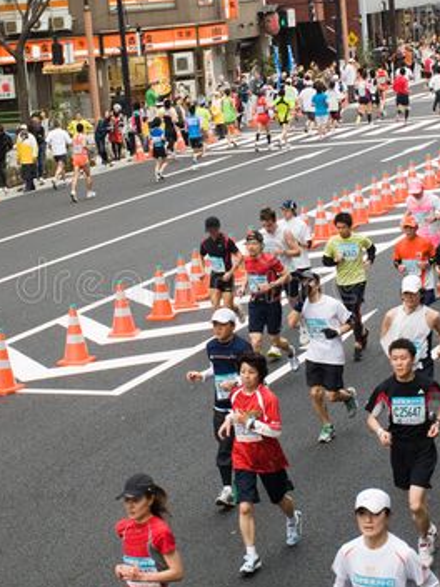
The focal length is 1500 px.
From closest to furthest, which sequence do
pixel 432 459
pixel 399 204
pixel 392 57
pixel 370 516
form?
pixel 370 516
pixel 432 459
pixel 399 204
pixel 392 57

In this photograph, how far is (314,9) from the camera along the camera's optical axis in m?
79.4

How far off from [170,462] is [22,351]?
5920mm

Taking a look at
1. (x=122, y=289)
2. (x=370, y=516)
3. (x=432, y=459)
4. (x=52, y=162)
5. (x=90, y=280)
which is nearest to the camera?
(x=370, y=516)

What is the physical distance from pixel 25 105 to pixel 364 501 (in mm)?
38371

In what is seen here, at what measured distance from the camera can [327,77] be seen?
195 ft

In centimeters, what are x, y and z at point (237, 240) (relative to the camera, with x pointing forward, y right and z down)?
(2614, 31, -92)

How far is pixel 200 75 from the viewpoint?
220 feet

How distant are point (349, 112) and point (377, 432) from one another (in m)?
45.6

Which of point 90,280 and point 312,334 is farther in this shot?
point 90,280

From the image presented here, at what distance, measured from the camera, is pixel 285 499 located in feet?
36.3

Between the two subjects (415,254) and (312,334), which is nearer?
(312,334)

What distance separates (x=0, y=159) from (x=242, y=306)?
20.3 metres

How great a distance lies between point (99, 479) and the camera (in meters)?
13.5

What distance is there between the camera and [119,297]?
19.9 m

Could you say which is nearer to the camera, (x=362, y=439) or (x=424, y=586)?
(x=424, y=586)

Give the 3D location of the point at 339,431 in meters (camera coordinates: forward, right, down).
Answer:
(14.44, 1.14, 1.32)

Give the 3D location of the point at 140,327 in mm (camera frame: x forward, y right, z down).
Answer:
(20370, -1076, 464)

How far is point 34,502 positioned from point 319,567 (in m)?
3.14

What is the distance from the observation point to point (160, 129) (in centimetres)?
3817

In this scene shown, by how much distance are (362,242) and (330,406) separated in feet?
7.31

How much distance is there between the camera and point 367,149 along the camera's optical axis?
133 feet

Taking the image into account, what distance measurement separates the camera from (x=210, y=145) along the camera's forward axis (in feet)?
157
